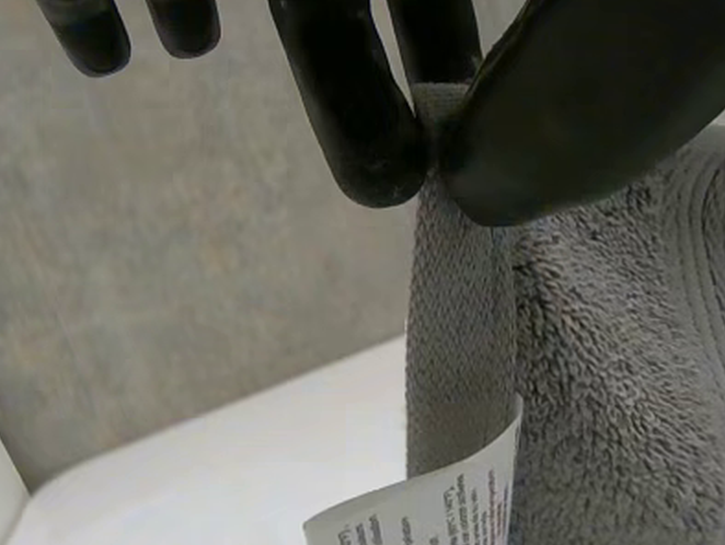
**Question:** How far is the spot at <142, 313> away from the spot at <142, 26>, in metres? No need to be exact.
**Answer:** 0.28 m.

**Question:** Could you tell me how far apart the spot at <310, 293> and the spot at <83, 299> really are, in metres? No need to be exact.
**Answer:** 0.22 m.

**Question:** What's the range from the camera to the spot at <310, 293>, in metres? No need to be exact.
**Answer:** 0.76 m.

**Question:** Along the viewing direction, how far away is the spot at <251, 170>, in metres? No need to be exact.
**Answer:** 0.72 m.

**Question:** Need depth of the spot at <142, 26> from the camera. (in metres) No need to be exact.
**Answer:** 0.68 m.

**Question:** I'd like the distance from the camera to the spot at <142, 313>. (in metres) No need to be exact.
**Answer:** 0.74 m.

